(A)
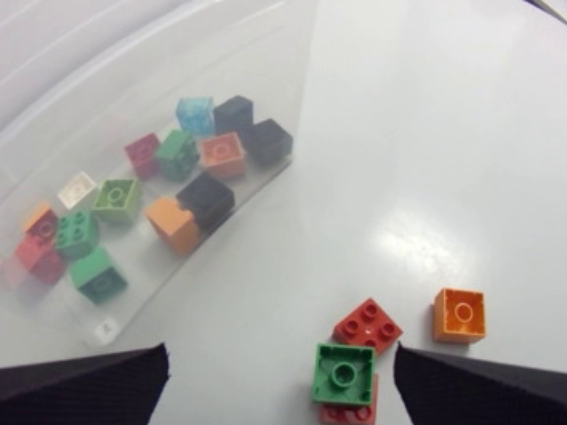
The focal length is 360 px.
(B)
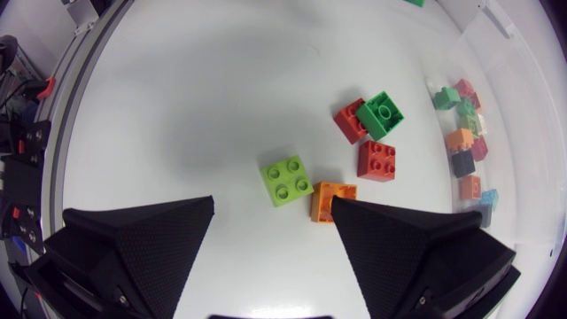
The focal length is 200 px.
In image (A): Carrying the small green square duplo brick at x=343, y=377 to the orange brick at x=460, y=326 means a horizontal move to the right in the frame.
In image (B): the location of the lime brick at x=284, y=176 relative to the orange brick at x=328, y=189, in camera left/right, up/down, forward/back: 3.4 cm to the left, 1.1 cm up and 0.1 cm forward
